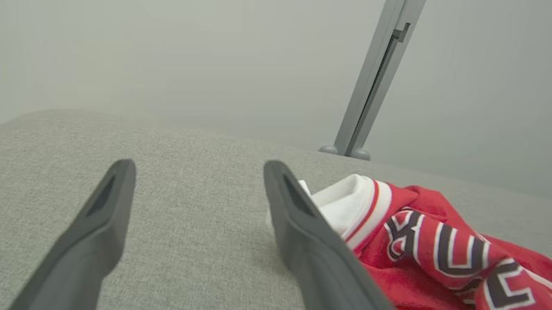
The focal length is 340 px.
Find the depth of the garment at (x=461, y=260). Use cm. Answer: 20.5 cm
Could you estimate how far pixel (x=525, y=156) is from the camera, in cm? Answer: 77.9 cm
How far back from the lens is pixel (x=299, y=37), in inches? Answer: 25.7 in
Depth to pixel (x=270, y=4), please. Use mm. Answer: 623 mm
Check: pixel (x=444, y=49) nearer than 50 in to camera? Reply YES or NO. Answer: YES
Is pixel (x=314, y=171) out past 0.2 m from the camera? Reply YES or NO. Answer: YES
